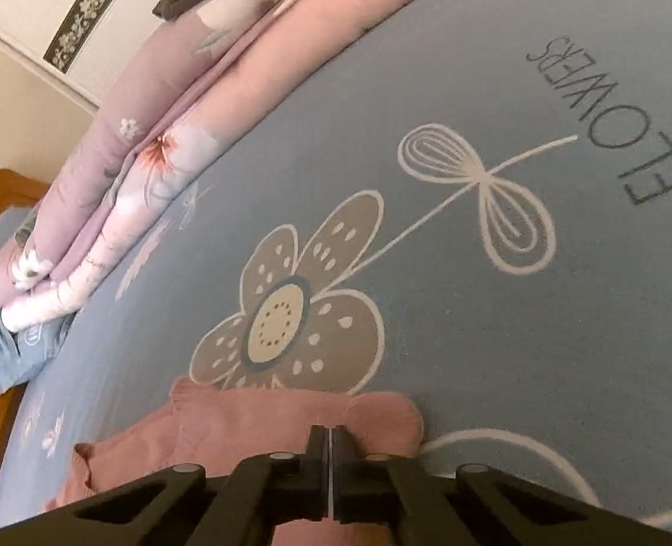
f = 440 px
Pixel <382, 320> is at a depth of 0.189 meters.
The estimated distance from pixel <385, 305> to pixel <382, 320> is 0.007 meters.
Of pixel <97, 18> and pixel <3, 326>, the camera is closer to pixel <3, 326>.
In the comparison between pixel <120, 286> and pixel <66, 474>, the closer to the camera is pixel <66, 474>.
Pixel <164, 51> sits 0.513 meters from the camera.
The segment joining pixel <3, 326> and pixel <97, 18> has a length of 1.734 meters.
